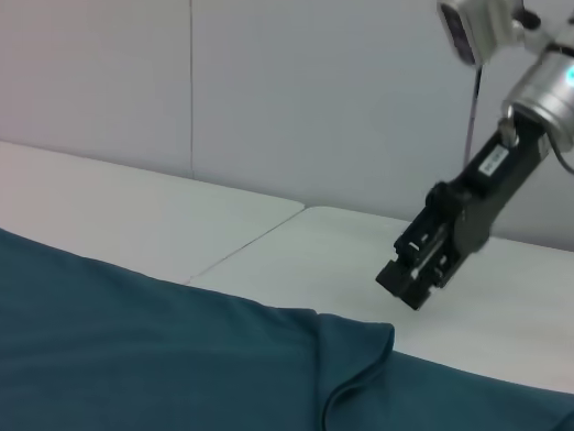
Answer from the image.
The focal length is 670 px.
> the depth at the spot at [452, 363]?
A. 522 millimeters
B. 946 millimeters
A
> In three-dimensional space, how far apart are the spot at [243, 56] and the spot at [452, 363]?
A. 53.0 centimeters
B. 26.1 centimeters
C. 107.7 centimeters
A
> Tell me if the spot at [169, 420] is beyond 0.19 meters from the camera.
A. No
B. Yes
B
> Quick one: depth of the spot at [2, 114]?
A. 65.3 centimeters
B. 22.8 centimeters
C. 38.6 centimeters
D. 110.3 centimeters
D
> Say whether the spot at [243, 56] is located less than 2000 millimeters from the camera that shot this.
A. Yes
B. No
A
